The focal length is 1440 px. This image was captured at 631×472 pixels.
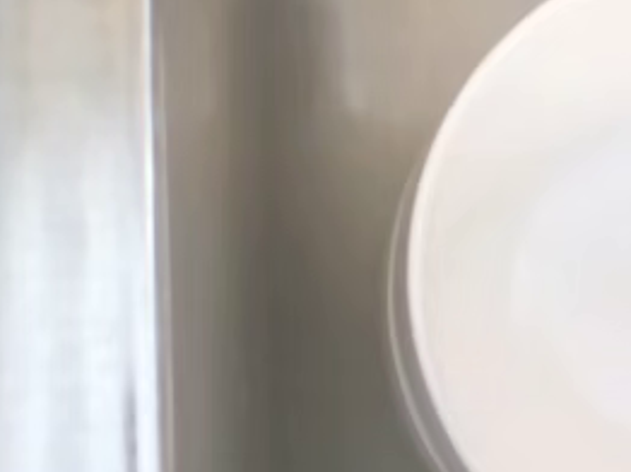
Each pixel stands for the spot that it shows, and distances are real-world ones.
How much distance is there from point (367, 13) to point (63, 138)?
0.203 meters

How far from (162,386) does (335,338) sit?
7.61 inches

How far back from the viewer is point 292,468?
0.421 m

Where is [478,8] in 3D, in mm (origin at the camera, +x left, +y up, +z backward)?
(-48, 67, -427)

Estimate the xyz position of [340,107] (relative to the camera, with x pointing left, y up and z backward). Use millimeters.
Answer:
(-8, 38, -428)

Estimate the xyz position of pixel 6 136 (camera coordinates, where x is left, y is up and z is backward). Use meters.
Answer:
(0.051, 0.017, -0.239)

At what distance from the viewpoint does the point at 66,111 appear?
0.239 meters

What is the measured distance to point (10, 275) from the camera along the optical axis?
0.780ft

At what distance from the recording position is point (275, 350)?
0.415m

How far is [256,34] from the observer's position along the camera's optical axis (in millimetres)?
406

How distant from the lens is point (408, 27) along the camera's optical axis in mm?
427

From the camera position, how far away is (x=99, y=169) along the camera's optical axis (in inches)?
9.41

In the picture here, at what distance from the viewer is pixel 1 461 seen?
23.5 cm

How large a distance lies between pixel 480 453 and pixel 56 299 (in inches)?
4.75

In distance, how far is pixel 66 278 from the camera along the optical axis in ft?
0.780

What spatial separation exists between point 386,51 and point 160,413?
0.699 ft
